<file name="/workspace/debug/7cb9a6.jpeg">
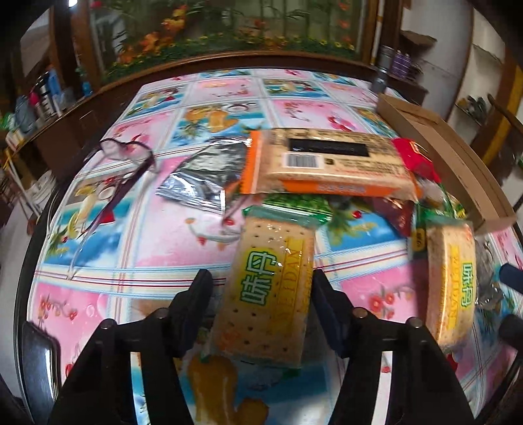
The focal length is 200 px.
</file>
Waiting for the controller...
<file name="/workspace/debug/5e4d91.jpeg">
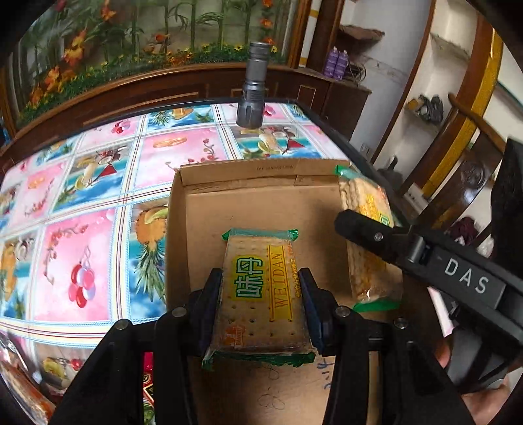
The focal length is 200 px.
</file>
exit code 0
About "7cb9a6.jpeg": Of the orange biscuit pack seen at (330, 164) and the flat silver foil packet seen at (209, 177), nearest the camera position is the orange biscuit pack.
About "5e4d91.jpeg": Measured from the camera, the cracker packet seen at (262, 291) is 11 cm away.
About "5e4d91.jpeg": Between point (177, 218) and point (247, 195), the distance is 8 cm.
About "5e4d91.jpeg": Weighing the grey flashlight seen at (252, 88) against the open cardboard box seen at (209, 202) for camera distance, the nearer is the open cardboard box.
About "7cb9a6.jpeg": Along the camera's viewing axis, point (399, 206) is 13 cm out.
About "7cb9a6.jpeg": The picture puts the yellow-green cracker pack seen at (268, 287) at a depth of 10 cm.
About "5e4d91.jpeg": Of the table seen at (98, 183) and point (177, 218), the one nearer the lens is point (177, 218).
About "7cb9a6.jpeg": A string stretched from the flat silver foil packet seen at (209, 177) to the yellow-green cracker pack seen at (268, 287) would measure 10 cm.
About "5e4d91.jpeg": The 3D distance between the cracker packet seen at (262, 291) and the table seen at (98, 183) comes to 26 cm.
